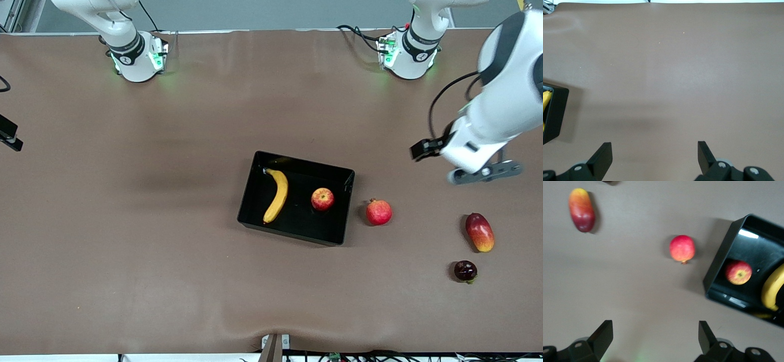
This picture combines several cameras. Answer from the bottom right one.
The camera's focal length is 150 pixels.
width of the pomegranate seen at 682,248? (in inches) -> My estimate is 2.9 in.
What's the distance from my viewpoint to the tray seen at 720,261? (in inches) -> Its depth is about 15.8 in.
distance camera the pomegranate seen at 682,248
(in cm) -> It's roughly 40.6 cm from the lens.
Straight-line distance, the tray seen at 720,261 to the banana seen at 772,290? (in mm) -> 209 mm or so.
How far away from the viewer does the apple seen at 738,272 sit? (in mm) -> Depth: 418 mm.
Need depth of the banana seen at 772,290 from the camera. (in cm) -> Approximately 45.1 cm.
